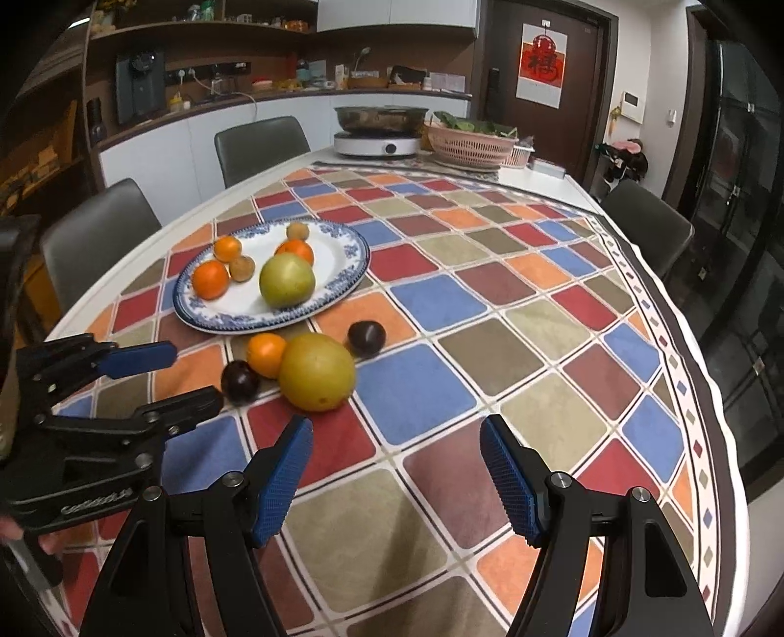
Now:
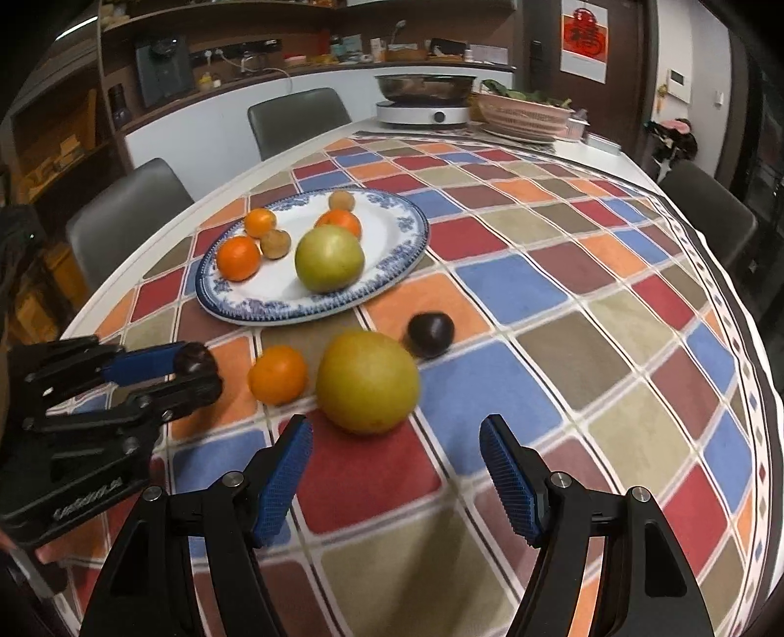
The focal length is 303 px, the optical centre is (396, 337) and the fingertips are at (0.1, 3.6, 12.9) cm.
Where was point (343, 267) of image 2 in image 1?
[298, 287]
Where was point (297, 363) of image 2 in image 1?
[261, 362]
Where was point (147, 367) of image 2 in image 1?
[135, 363]
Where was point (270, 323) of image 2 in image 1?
[239, 332]
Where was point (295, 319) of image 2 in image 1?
[259, 329]
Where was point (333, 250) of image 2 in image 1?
[290, 274]
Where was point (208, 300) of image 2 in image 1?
[185, 314]
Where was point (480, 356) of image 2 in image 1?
[407, 356]
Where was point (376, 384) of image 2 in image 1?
[321, 370]
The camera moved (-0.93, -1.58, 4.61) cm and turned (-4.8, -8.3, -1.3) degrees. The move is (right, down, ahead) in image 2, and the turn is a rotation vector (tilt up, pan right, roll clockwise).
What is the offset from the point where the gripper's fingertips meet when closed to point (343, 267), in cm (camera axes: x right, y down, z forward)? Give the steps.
In image 1: (298, 287)
Lens distortion: small
With the camera's turn undone = (298, 287) rotated by (4.8, 8.3, 1.3) degrees = (345, 261)
Parallax in y = 261 - 267 = -6 px, too small to triangulate
Estimated depth ~ 18.7 cm
Right of the camera ~ -3.4 cm
Down from the camera ~ -4.5 cm
From the fingertips = (right, down, depth) - fingertips = (-3.4, -4.5, 18.7) - (0.1, 3.6, 12.9) = (-3.5, -8.1, 5.8) cm
Is that point where the fingertips would close? no
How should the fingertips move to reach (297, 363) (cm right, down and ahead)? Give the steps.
In image 1: (261, 362)
Lens distortion: small
With the camera's turn undone = (261, 362) rotated by (4.8, 8.3, 1.3) degrees = (311, 333)
Parallax in y = 333 - 363 = -30 px
Pixels from centre = 333 - 337 = -4 px
Depth = (focal length * move down - pixels from centre * move ahead) / parallax = (303 * (-1.58) - (-4) * 4.61) / (-30) = (-478.74 - (-18.44)) / (-30) = -460.3 / (-30) = 15.3 cm
Right of the camera ~ -5.2 cm
Down from the camera ~ 1.4 cm
From the fingertips = (right, down, depth) - fingertips = (-5.2, 1.4, 15.3) - (0.1, 3.6, 12.9) = (-5.3, -2.2, 2.4) cm
Is that point where the fingertips would close? no
